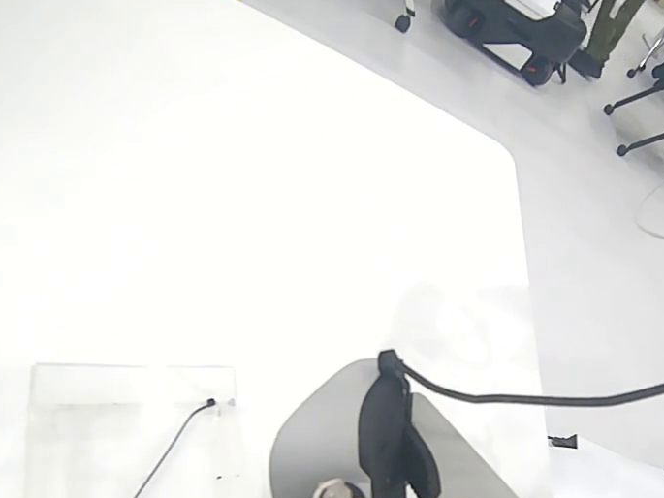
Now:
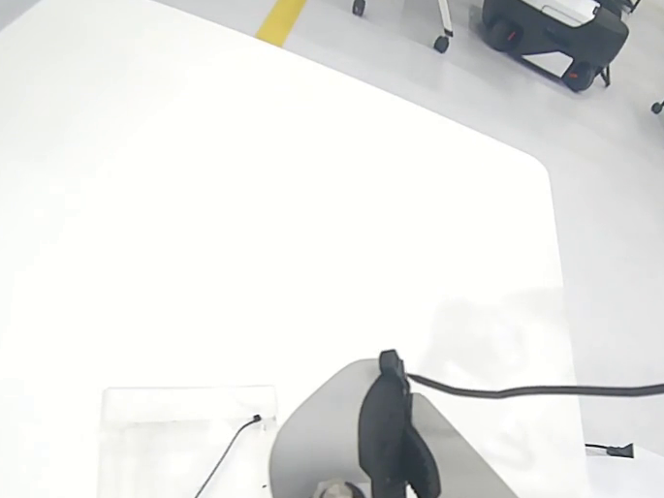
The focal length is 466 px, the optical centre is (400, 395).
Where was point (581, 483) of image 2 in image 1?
[545, 477]
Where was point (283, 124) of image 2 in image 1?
[243, 84]
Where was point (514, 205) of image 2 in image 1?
[480, 192]
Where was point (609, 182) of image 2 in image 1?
[560, 179]
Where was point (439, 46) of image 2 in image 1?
[400, 26]
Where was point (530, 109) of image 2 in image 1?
[488, 100]
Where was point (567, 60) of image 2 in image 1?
[526, 53]
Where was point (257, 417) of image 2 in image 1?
[211, 401]
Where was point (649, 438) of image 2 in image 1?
[592, 430]
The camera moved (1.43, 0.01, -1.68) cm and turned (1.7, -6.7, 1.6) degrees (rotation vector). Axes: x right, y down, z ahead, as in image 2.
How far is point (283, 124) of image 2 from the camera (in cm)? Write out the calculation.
In image 1: (243, 84)
Lens distortion: too large to triangulate
Depth: about 45.9 cm
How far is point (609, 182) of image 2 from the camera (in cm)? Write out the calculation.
In image 1: (560, 179)
Lens distortion: small
Without the rotation = (560, 179) rotated by (-1.7, 6.7, -1.6) degrees = (615, 180)
Shift in x = 615 - 609 = 6 px, too small to triangulate
Depth: about 199.9 cm
